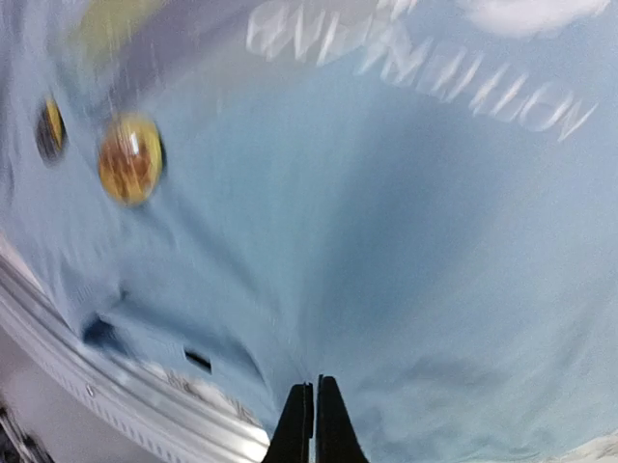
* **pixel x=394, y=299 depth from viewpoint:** 14.0 centimeters
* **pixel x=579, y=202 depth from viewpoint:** 11.3 centimeters
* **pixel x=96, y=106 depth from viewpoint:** 14.1 centimeters
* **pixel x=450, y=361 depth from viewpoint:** 13.6 centimeters
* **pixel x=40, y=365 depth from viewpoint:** 26.3 centimeters
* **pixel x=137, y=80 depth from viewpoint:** 13.1 centimeters
